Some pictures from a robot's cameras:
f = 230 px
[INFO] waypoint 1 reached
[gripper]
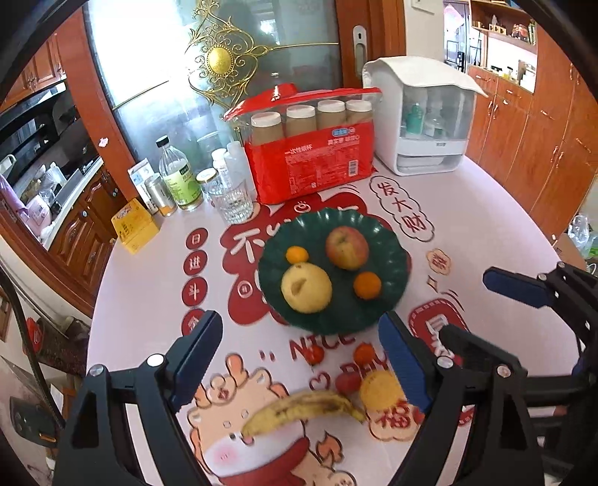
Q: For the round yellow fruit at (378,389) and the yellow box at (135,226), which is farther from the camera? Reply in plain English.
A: Between the round yellow fruit at (378,389) and the yellow box at (135,226), the more distant from the lens is the yellow box.
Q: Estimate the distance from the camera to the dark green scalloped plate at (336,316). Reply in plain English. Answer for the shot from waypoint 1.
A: Seen from the camera, the dark green scalloped plate at (336,316) lies at a depth of 31.5 cm.
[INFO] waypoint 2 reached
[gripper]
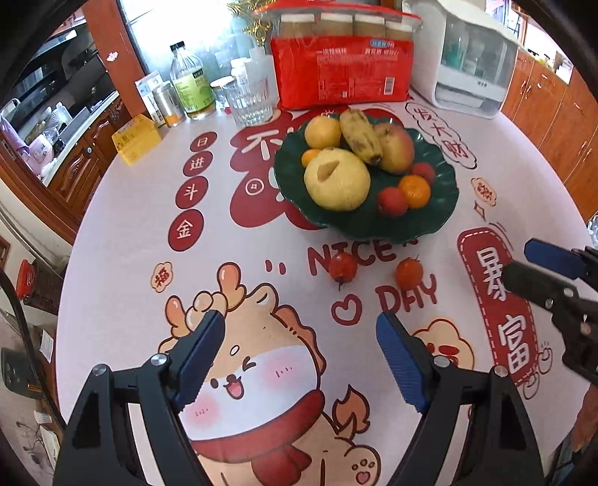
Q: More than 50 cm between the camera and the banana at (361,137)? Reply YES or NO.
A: NO
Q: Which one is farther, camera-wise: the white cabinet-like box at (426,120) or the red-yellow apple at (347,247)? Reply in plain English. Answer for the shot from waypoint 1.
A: As for the white cabinet-like box at (426,120) and the red-yellow apple at (347,247), the farther away is the white cabinet-like box.
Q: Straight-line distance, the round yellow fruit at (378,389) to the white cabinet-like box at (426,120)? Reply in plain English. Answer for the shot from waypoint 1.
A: The estimated distance from the white cabinet-like box at (426,120) to the round yellow fruit at (378,389) is 53.6 cm.
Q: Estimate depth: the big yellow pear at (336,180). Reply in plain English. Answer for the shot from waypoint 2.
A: The camera's distance to the big yellow pear at (336,180) comes out to 20.7 cm.
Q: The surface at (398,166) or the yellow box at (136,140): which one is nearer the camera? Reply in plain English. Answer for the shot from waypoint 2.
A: Of the surface at (398,166) and the yellow box at (136,140), nearest the camera position is the surface at (398,166).
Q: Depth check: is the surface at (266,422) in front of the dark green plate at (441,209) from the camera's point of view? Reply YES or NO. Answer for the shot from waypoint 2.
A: YES
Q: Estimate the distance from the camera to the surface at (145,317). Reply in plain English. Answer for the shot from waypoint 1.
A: The depth of the surface at (145,317) is 35.5 cm.
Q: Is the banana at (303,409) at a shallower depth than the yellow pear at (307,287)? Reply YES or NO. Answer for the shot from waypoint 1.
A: YES
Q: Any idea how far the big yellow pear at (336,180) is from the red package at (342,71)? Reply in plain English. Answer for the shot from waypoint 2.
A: distance from the big yellow pear at (336,180) to the red package at (342,71) is roughly 26.8 cm
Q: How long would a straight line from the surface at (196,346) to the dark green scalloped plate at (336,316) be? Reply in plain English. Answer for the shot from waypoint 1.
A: A string stretched from the surface at (196,346) to the dark green scalloped plate at (336,316) would measure 25.7 cm.
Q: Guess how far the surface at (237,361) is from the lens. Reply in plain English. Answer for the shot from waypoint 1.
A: The camera sees the surface at (237,361) at a depth of 29.8 cm.
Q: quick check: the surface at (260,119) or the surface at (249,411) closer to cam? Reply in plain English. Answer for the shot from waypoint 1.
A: Of the surface at (249,411) and the surface at (260,119), the one nearer the lens is the surface at (249,411).
